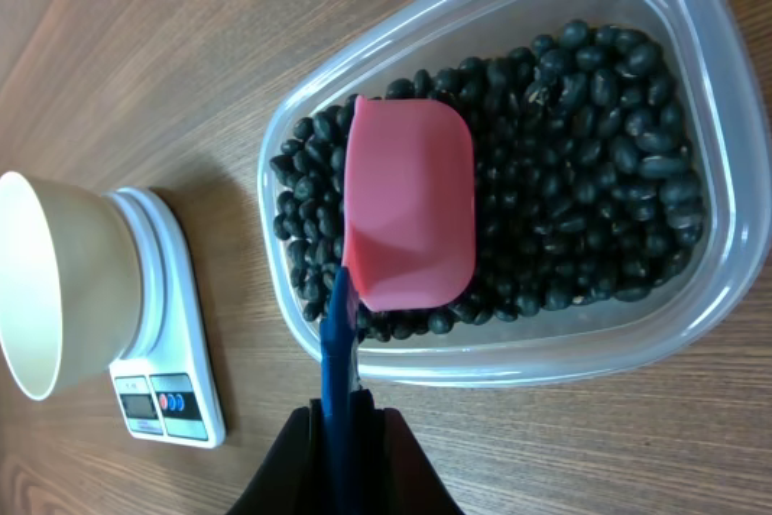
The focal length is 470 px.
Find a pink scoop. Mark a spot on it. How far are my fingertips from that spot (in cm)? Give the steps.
Where the fingertips would meet: pixel (349, 431), depth ~ 9.5 cm
Pink scoop: pixel (408, 190), depth ~ 13.5 cm
Ahead = object depth - fingertip depth = 13.5 - 9.5 = 4.0 cm
Right of the fingertips ~ 1.7 cm
Down from the fingertips ~ -5.5 cm
Straight-line distance = sqrt(ahead**2 + right**2 + down**2) = sqrt(4.0**2 + 1.7**2 + (-5.5)**2) = 7.0 cm
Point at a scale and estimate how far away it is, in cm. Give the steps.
Position in the image: (161, 369)
Opposite edges: (123, 189), (176, 442)
Apparent size = sqrt((176 - 123)**2 + (442 - 189)**2) = 258 px
Real size ~ 21.1 cm
Distance = focal length * real size / apparent size = 470 * 21.1 / 258 = 38.4 cm
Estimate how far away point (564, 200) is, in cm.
15.9
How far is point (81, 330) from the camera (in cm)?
30.3
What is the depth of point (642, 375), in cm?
17.8
